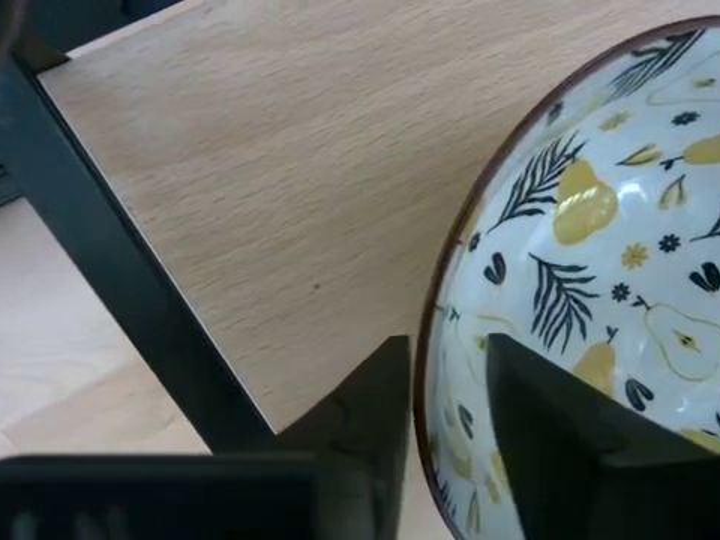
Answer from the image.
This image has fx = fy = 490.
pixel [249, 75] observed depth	120 mm
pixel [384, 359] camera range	90 mm
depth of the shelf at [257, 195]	126 mm
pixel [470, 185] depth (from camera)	135 mm
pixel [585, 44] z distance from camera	133 mm
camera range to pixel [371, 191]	131 mm
